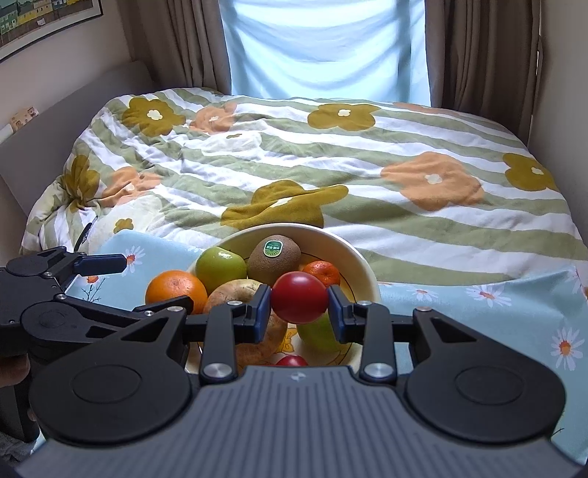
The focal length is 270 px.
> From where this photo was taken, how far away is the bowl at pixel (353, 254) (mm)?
about 266 mm
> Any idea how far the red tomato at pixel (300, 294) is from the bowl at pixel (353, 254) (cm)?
about 14.4 cm
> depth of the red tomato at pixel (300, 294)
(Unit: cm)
about 13.3 cm
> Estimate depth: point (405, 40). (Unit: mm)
about 1064 mm
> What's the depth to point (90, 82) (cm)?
about 98.1 cm
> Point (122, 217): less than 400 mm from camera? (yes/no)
no
